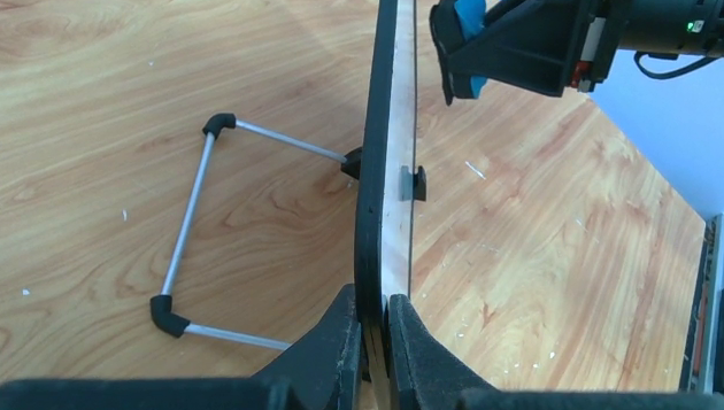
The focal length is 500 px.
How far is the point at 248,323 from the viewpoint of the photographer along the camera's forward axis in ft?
0.930

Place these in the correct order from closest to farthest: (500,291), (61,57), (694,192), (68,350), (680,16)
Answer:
(68,350) → (680,16) → (61,57) → (500,291) → (694,192)

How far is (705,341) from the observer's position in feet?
1.751

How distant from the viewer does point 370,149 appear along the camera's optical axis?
0.377ft

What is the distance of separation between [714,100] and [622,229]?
34.3 cm

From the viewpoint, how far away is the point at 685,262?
0.620 metres

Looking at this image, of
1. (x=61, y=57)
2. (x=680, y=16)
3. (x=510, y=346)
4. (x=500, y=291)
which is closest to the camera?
(x=680, y=16)

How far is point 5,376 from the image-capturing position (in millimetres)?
214

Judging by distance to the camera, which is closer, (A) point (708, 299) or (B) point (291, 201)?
(B) point (291, 201)

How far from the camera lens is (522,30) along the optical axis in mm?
315

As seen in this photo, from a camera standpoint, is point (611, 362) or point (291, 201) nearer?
point (291, 201)

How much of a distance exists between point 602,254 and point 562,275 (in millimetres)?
92

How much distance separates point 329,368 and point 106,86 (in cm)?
30.5

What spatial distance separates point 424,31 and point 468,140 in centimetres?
16.0

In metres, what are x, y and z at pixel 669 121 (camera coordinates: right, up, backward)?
(0.501, 0.136, -0.795)

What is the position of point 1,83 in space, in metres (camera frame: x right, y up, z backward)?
(-0.204, 0.068, -0.290)

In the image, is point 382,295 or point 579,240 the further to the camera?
point 579,240

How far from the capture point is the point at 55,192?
0.270m

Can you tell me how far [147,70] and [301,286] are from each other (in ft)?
0.598

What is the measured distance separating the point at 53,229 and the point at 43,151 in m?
0.050

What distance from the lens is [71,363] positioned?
0.752 feet

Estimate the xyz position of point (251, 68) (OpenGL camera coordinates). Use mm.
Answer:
(-87, 107, -403)

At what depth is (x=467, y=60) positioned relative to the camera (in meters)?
0.341
